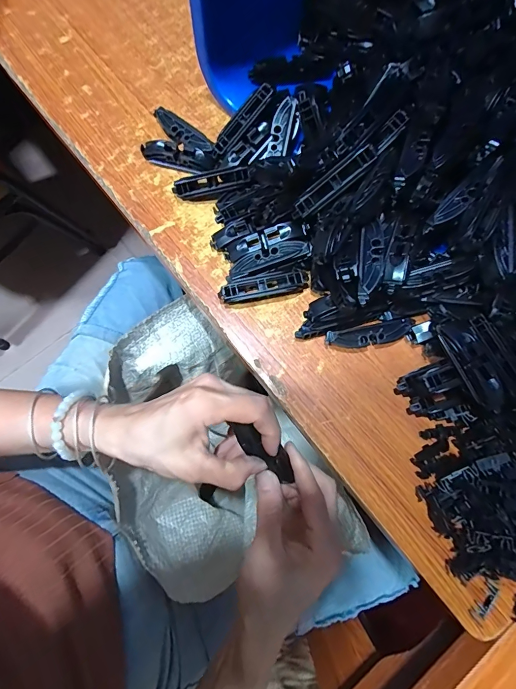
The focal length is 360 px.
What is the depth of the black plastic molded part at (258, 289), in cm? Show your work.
Edges: (218, 295), (308, 278)
Actual size ≈ 8.6 cm
Size in pixels = √((308 - 218)² + (295 - 278)²) = 92 px
Depth = focal length · actual size / size in pixels = 360 · 8.6 / 92 = 33.7 cm
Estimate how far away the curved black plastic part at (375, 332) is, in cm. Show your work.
Edges: (325, 341), (414, 324)
Actual size ≈ 8.3 cm
Size in pixels = √((414 - 325)² + (341 - 324)²) = 91 px
Depth = focal length · actual size / size in pixels = 360 · 8.3 / 91 = 32.8 cm
